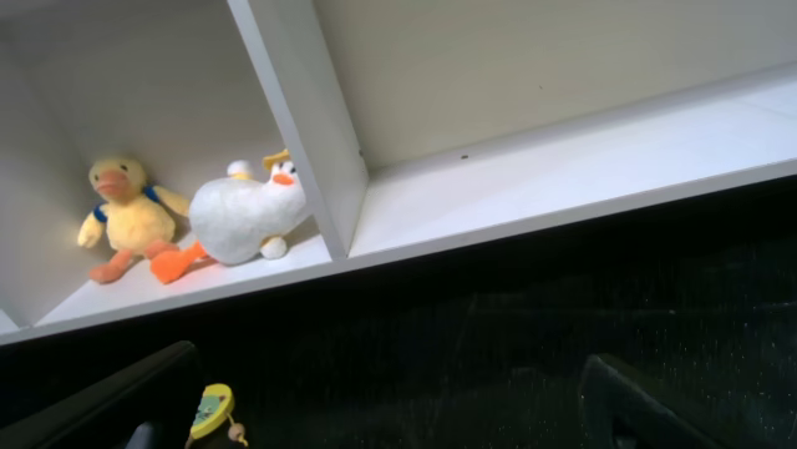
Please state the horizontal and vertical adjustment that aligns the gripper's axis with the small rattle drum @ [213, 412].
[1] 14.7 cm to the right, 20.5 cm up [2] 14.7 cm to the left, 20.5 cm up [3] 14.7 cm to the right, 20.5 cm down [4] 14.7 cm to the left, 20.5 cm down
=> 4
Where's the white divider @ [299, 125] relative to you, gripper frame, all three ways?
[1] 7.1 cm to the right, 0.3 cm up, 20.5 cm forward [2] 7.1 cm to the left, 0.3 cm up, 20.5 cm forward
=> 2
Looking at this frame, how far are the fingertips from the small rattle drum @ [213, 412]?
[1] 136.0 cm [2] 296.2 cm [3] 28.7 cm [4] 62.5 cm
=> 3
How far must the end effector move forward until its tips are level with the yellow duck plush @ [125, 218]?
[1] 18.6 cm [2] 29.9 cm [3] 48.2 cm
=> 2
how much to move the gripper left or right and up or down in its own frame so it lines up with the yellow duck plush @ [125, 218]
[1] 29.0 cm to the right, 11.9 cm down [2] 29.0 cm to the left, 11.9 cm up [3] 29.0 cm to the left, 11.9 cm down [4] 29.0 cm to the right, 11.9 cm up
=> 3
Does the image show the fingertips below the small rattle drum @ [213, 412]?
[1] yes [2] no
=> 2
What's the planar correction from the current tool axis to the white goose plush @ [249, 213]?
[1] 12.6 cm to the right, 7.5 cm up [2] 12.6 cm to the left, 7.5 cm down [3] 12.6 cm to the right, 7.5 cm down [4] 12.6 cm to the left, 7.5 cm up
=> 2
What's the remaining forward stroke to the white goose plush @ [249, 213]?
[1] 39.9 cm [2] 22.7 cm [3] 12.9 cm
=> 2
